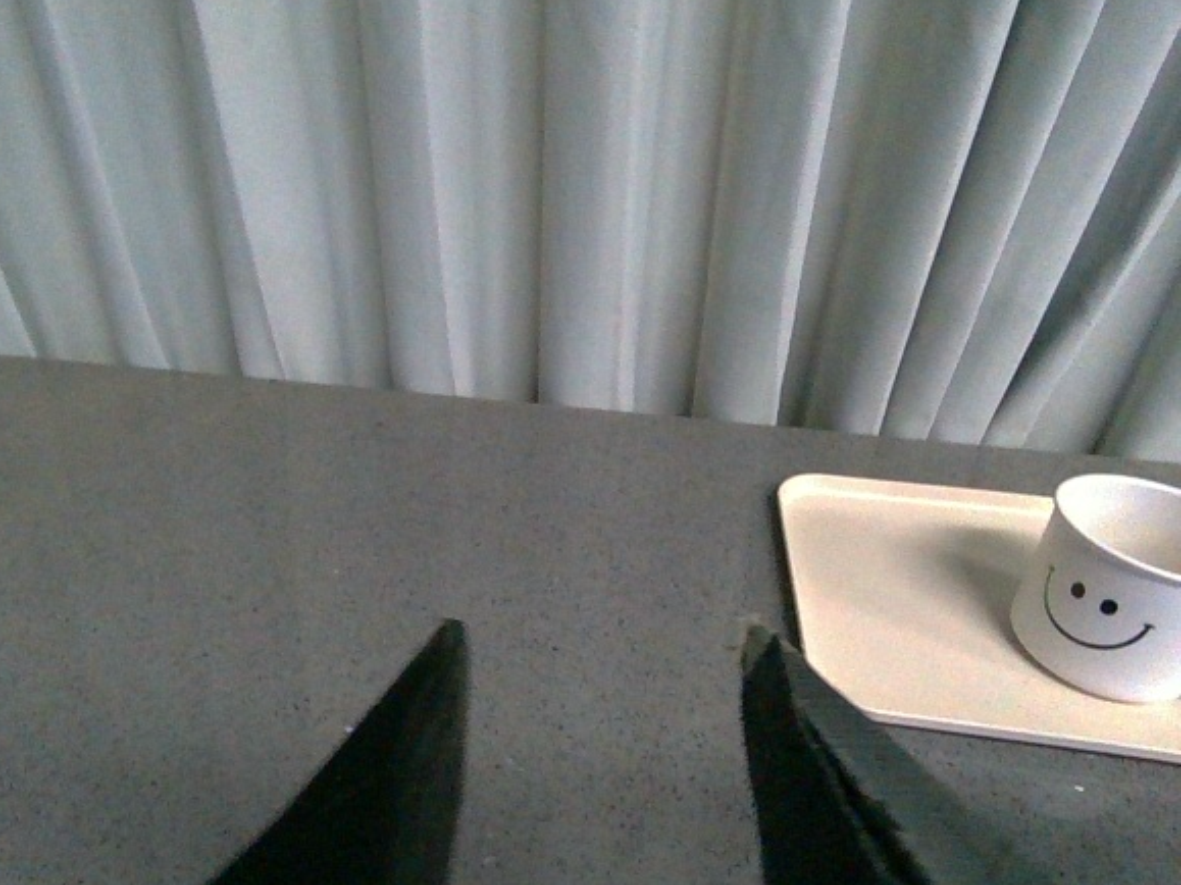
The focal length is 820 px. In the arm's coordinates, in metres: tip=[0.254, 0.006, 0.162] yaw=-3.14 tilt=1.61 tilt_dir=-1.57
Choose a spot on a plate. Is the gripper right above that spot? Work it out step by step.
Plate: at (896, 608)
Where the gripper would land: below the image
Gap right in the image: about 0.218 m
Gap up in the image: about 0.309 m
Image right, in the arm's axes = (cos(yaw), sin(yaw)) = (cos(-3.14), sin(-3.14)) = (-1.000, -0.002)
Image up, in the arm's axes = (-sin(yaw), cos(yaw)) = (0.002, -1.000)
Move = gap right * image right + gap up * image up = 0.218 * (-1.000, -0.002) + 0.309 * (0.002, -1.000) = (-0.217, -0.309) m
New position = tip + move = (0.254, 0.006) + (-0.217, -0.309) = (0.037, -0.303) m
Length of the move = sqrt((-0.217)^2 + (-0.309)^2) = 0.378 m
Lined up (within 0.02 m)? 0.378 >= 0.02, so no
